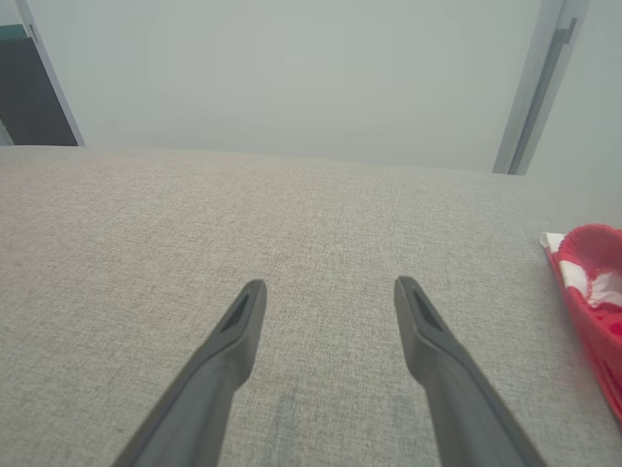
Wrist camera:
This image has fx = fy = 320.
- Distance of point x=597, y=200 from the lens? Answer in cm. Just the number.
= 27
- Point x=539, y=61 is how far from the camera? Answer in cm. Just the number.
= 50
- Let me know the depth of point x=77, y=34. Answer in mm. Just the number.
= 634
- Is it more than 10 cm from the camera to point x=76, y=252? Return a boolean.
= true
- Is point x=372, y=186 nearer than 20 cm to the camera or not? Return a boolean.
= false
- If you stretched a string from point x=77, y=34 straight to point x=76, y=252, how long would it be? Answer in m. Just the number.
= 0.66
